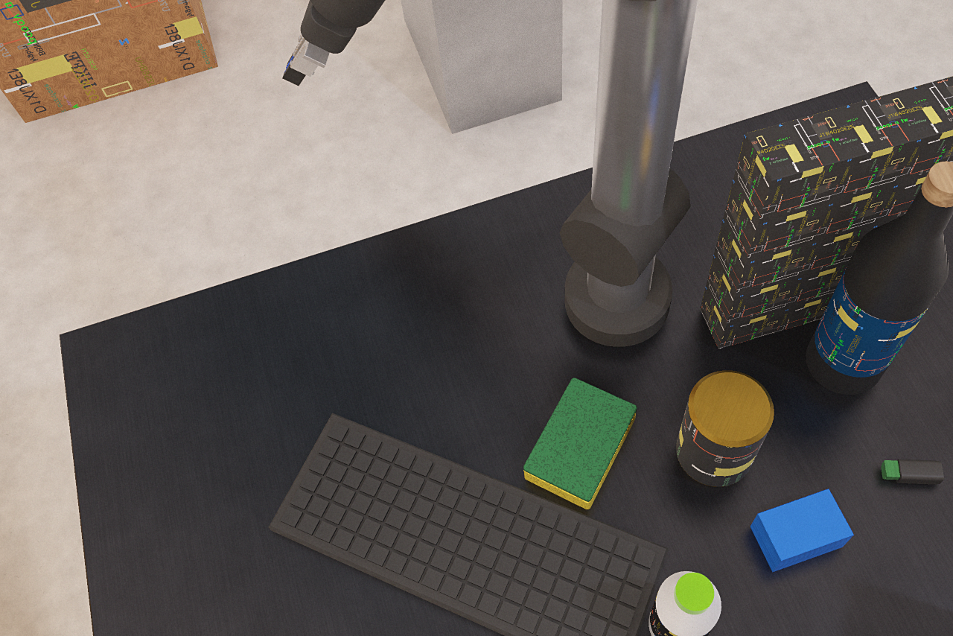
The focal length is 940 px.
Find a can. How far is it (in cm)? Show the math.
Pixel: (724, 427)
Endpoints: (686, 410), (760, 447)
Span in the image = sqrt((760 - 686)**2 + (447 - 410)**2) = 83 px
True span ~ 7.1 cm
Distance from the camera = focal length * true span / span in the image = 940 * 7.1 / 83 = 80.4 cm
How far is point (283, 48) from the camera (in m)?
2.44
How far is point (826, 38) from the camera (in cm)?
231.2
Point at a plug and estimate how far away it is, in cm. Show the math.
Pixel: (913, 471)
Endpoints: (881, 471), (942, 471)
Span in the image = 942 - 881 = 61 px
True span ~ 5.5 cm
Distance from the camera = focal length * true span / span in the image = 940 * 5.5 / 61 = 84.8 cm
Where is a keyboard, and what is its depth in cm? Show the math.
Pixel: (467, 538)
Endpoints: (297, 475), (644, 615)
Span in the image = sqrt((644 - 297)**2 + (615 - 475)**2) = 374 px
True span ~ 35.6 cm
Distance from the camera = focal length * true span / span in the image = 940 * 35.6 / 374 = 89.5 cm
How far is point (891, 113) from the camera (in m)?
0.75
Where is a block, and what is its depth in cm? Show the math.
Pixel: (801, 530)
Endpoints: (759, 545), (842, 515)
Span in the image = sqrt((842 - 759)**2 + (545 - 515)**2) = 88 px
True span ~ 7.7 cm
Distance from the camera = focal length * true span / span in the image = 940 * 7.7 / 88 = 82.2 cm
